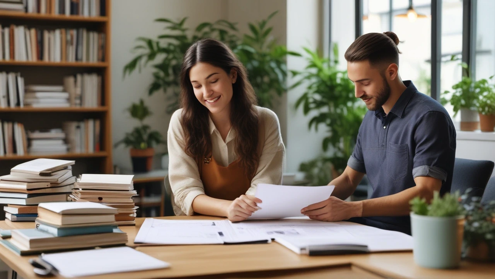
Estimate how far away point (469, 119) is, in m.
3.15
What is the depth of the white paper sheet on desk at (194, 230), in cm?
149.1
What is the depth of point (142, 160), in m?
3.90
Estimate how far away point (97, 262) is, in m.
1.16
